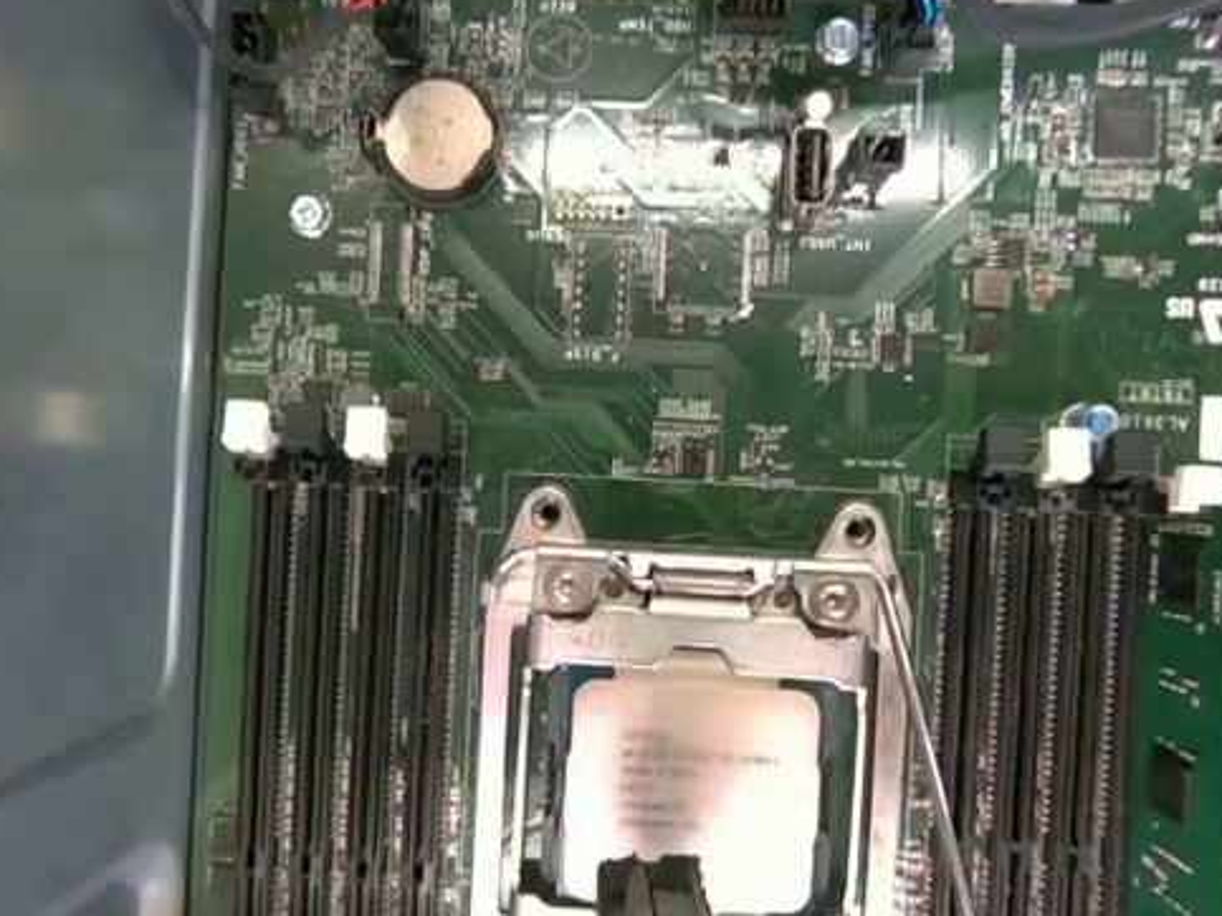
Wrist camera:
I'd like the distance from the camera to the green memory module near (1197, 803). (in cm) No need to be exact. roughly 15 centimetres
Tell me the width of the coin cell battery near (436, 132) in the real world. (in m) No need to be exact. roughly 0.02 metres
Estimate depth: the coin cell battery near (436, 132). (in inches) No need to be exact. roughly 7 inches
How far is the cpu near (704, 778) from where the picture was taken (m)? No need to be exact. roughly 0.17 metres
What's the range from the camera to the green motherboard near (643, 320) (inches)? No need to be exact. roughly 7 inches
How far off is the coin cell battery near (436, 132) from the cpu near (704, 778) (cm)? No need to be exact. roughly 12 centimetres
